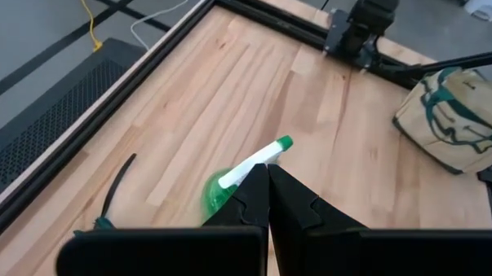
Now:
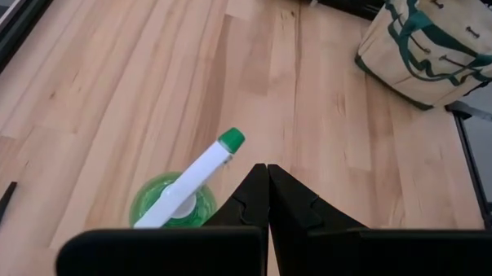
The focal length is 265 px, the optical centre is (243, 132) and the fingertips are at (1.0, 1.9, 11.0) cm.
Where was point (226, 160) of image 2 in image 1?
[278, 155]
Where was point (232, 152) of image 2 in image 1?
[284, 150]
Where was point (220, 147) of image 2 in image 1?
[277, 145]
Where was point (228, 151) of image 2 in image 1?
[281, 147]
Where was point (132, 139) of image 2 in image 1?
[210, 143]
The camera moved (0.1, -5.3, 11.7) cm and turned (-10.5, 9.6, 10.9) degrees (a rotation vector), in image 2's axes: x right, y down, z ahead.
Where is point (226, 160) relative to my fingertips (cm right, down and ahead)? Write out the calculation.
In image 1: (278, 155)
Lens distortion: small
Without the rotation = (278, 155) rotated by (10.5, -9.6, -10.9) degrees = (233, 104)
Parallax in y = 104 - 160 = -56 px
Pixels from centre = 104 - 132 = -28 px
Depth = (focal length × move down - pixels from centre × move ahead) / parallax = (265 × (-5.3) - (-28) × 11.7) / (-56) = (-1404.5 - (-327.6)) / (-56) = -1076.9 / (-56) = 19.2 cm
Right of the camera = (x - centre x) × depth / focal length = (226 - 243) × 19.2 / 265 = -1.2 cm
Down from the camera = (y - centre y) × depth / focal length = (160 - 132) × 19.2 / 265 = 2.0 cm
Offset = (right, down, depth) - fingertips = (-1.2, 2.0, 19.2) - (1.0, 1.9, 11.0) = (-2.2, 0.1, 8.2) cm
Between the fingers? no
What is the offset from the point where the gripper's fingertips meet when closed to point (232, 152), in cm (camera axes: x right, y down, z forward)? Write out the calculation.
In image 1: (284, 150)
Lens distortion: small
Without the rotation = (284, 150) rotated by (10.5, -9.6, -10.9) degrees = (238, 98)
Parallax in y = 98 - 152 = -54 px
Pixels from centre = 98 - 132 = -34 px
Depth = (focal length × move down - pixels from centre × move ahead) / parallax = (265 × (-5.3) - (-34) × 11.7) / (-54) = (-1404.5 - (-397.8)) / (-54) = -1006.7 / (-54) = 18.6 cm
Right of the camera = (x - centre x) × depth / focal length = (232 - 243) × 18.6 / 265 = -0.8 cm
Down from the camera = (y - centre y) × depth / focal length = (152 - 132) × 18.6 / 265 = 1.4 cm
Offset = (right, down, depth) - fingertips = (-0.8, 1.4, 18.6) - (1.0, 1.9, 11.0) = (-1.8, -0.5, 7.6) cm
Between the fingers? no
